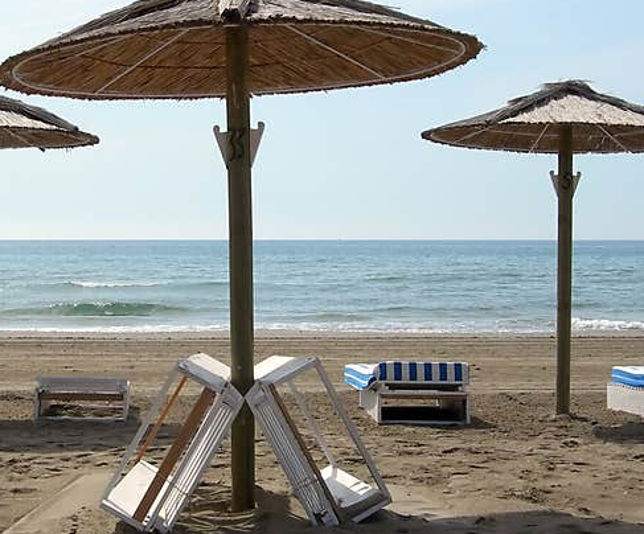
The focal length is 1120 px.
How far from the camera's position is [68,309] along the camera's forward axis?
3276cm

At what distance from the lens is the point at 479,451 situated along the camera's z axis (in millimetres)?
8236

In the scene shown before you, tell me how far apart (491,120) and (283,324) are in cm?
1874

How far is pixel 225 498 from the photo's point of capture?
6.43m

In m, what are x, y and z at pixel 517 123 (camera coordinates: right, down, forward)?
(1.59, -1.17, 9.30)

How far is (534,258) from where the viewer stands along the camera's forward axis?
258 feet

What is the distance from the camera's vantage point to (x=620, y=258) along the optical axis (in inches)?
3099

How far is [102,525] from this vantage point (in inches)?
228

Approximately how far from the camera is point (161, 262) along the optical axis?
73.0 metres

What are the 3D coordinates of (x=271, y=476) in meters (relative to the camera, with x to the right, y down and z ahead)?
(-0.32, 1.33, 7.09)

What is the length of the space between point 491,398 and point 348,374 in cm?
145

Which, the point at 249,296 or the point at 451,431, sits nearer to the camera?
the point at 249,296

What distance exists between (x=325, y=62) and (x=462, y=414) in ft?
12.4

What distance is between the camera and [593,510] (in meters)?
6.33

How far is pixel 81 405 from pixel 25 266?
5949 cm

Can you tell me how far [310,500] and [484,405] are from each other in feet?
16.5

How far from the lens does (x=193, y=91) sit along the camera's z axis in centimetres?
759

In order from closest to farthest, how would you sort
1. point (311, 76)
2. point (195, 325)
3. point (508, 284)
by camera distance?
1. point (311, 76)
2. point (195, 325)
3. point (508, 284)

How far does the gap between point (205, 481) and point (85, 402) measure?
377 cm

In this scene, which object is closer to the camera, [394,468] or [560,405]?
[394,468]

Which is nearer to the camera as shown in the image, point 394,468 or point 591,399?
point 394,468

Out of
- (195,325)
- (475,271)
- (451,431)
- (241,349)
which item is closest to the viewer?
(241,349)

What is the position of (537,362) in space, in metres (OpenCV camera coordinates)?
(2.77, 1.24, 14.65)
